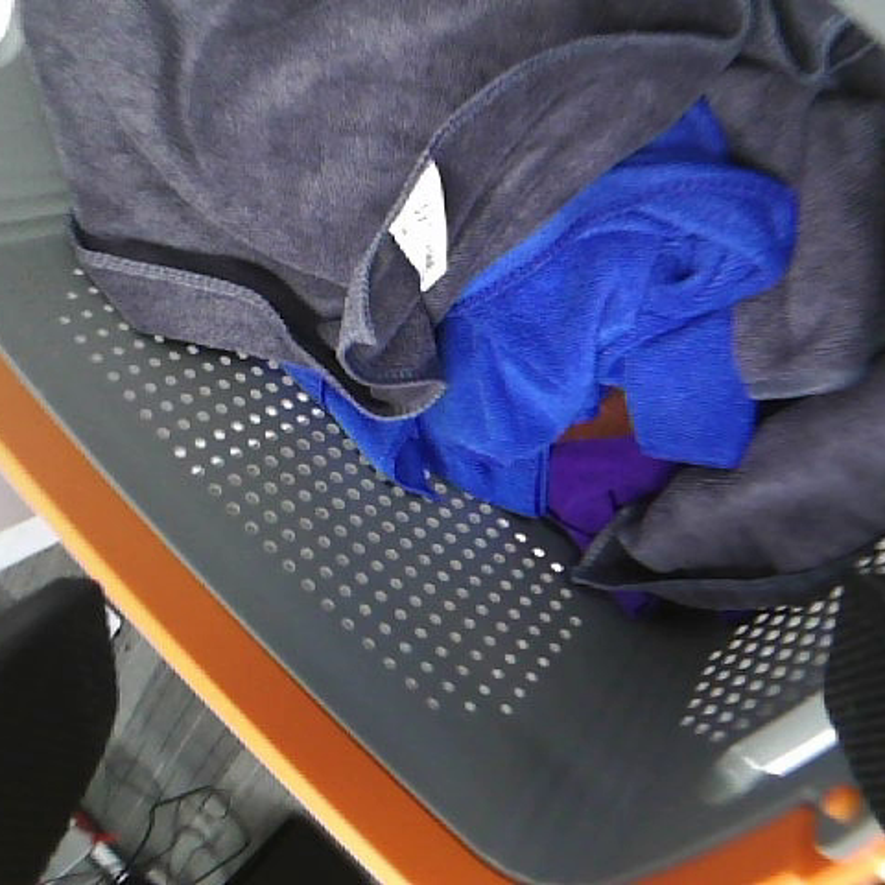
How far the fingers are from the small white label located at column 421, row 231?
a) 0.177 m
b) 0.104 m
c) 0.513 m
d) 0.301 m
a) 0.177 m
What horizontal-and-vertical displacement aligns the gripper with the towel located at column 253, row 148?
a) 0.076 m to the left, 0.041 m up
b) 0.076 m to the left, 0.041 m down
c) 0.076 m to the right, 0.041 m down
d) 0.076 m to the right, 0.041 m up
a) 0.076 m to the left, 0.041 m up
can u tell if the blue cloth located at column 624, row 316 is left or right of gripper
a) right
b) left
a) right
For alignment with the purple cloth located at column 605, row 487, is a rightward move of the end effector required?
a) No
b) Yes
b) Yes
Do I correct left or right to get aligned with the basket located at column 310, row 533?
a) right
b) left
b) left
